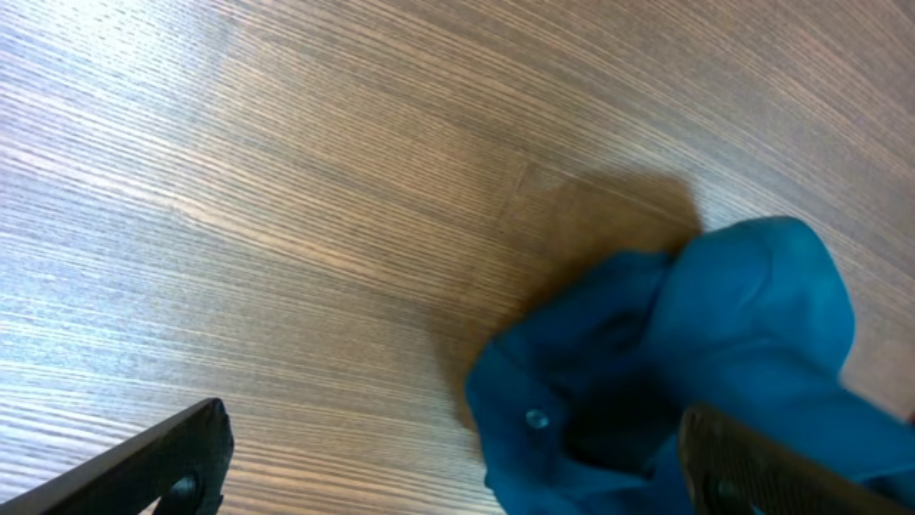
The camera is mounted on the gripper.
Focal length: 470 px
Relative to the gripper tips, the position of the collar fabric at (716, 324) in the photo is higher.
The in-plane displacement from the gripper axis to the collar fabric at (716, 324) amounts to 5.2 in right and 2.4 in down.
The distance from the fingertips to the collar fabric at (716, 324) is 7.5 in.
